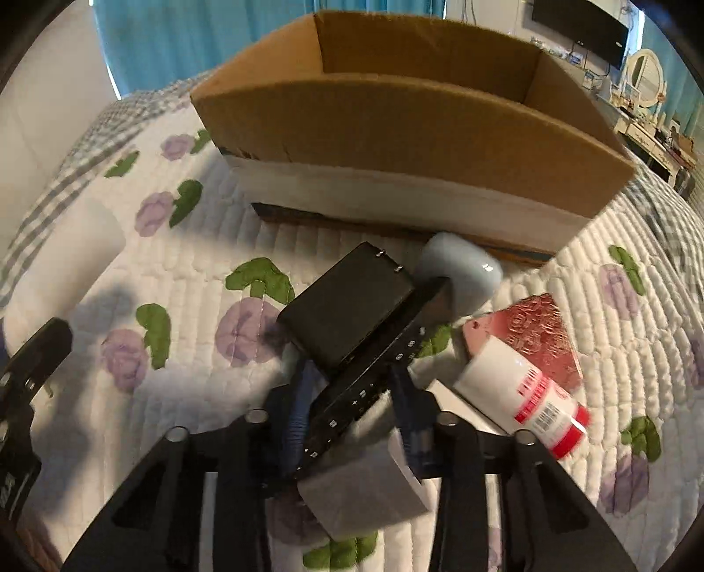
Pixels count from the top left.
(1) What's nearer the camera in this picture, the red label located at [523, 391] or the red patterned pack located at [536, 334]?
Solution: It's the red label.
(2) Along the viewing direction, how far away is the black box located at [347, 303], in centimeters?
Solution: About 12.9 centimeters.
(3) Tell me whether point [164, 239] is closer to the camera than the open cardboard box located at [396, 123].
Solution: No.
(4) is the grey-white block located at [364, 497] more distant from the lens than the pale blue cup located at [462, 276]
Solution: No.
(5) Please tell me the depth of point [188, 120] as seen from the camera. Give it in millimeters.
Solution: About 234 millimeters from the camera.
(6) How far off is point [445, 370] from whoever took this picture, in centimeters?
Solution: Close to 15.0 centimeters.
